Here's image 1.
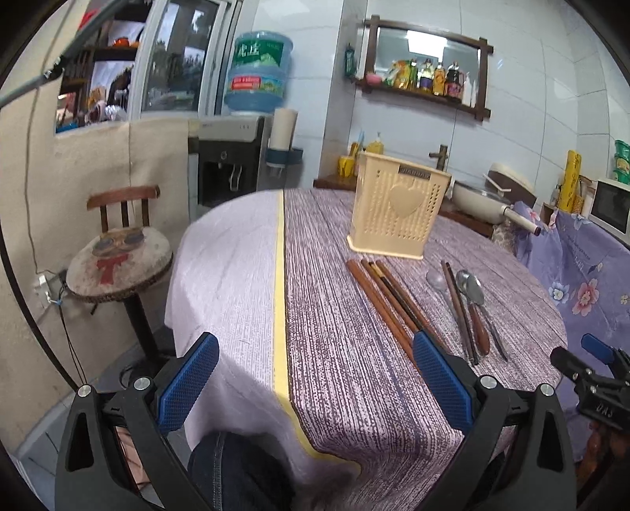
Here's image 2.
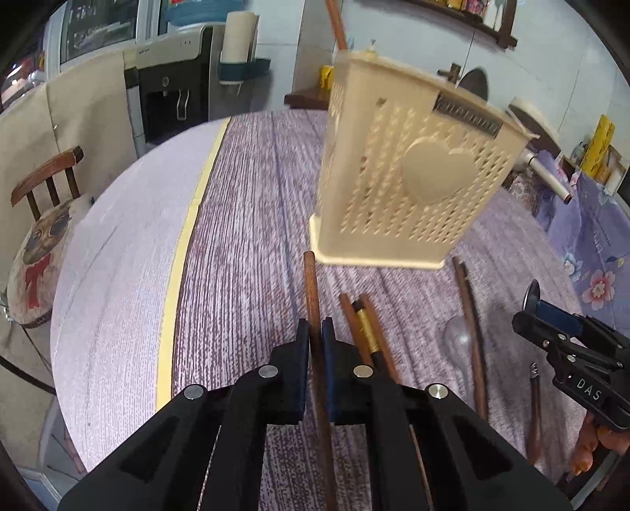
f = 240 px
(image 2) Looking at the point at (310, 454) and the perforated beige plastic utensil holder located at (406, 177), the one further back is the perforated beige plastic utensil holder located at (406, 177).
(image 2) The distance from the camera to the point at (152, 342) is 130 millimeters.
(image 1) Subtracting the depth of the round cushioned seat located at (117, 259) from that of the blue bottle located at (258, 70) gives 268 millimeters.
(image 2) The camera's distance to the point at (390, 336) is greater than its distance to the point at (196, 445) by 120 millimeters.
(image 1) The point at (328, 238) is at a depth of 409 millimeters.
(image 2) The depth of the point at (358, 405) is 62 millimeters.
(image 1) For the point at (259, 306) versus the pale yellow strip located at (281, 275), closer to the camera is the point at (259, 306).
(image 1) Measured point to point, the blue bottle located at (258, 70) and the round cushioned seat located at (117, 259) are 828 millimeters apart.
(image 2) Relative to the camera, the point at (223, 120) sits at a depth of 384 millimeters.
